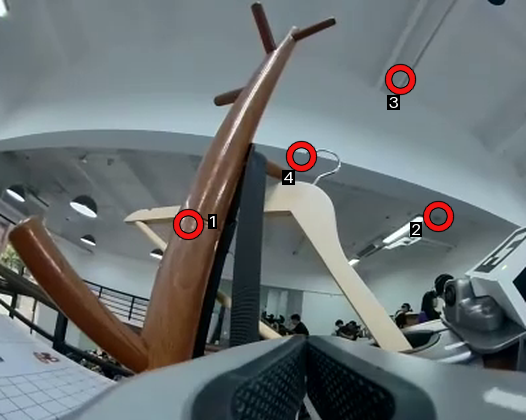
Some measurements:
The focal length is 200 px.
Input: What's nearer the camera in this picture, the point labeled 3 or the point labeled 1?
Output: the point labeled 1
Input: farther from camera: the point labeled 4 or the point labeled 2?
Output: the point labeled 2
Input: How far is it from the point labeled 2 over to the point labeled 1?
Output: roughly 3.95 m
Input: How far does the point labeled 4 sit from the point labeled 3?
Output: roughly 1.52 m
